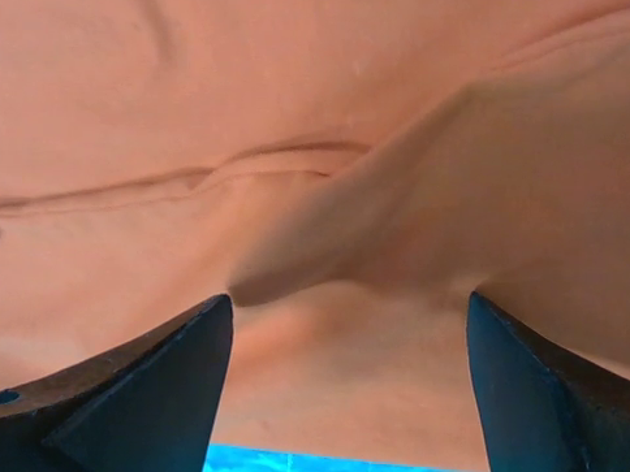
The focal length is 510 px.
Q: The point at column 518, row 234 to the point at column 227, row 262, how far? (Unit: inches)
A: 3.7
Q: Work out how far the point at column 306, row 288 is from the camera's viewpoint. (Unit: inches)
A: 6.6
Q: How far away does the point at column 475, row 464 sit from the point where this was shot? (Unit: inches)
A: 6.9
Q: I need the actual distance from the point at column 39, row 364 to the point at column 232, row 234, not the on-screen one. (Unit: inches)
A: 6.1
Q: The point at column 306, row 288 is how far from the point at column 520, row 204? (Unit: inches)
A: 2.9
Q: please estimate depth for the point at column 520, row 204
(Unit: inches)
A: 5.0
